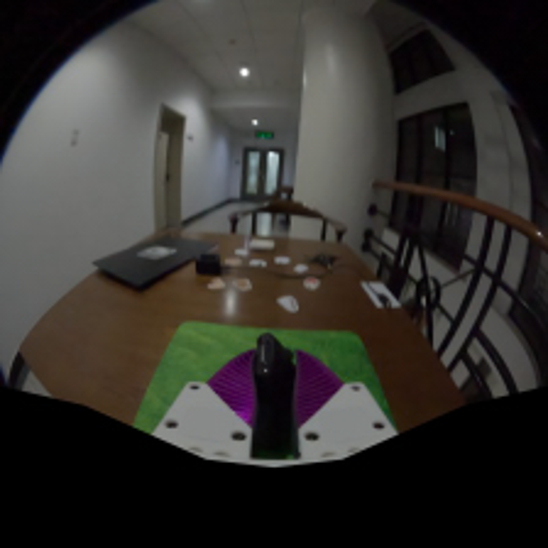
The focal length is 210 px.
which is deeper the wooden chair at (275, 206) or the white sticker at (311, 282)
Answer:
wooden chair
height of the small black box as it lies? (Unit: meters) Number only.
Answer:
0.030
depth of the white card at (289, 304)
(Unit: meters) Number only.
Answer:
0.357
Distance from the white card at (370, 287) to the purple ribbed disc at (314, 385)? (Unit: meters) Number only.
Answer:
0.384
